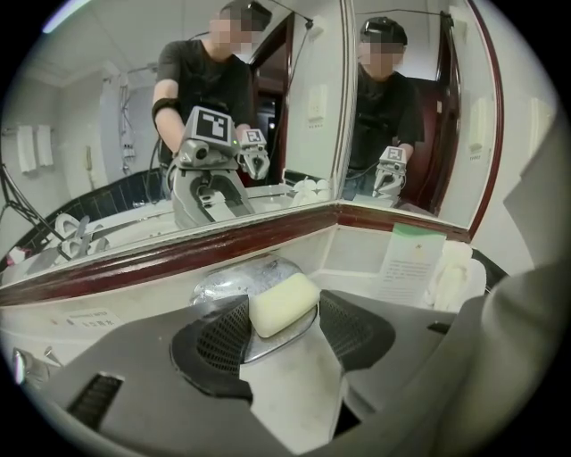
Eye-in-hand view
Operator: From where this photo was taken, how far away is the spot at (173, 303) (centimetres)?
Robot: 11.4
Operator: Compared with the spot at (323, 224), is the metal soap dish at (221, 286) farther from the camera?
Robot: No.
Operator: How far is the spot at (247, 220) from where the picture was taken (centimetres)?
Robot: 13.0
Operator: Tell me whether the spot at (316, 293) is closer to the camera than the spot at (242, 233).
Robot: Yes.
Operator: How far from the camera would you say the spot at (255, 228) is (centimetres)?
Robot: 13.3
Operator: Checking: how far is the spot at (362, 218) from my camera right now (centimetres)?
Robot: 18.3
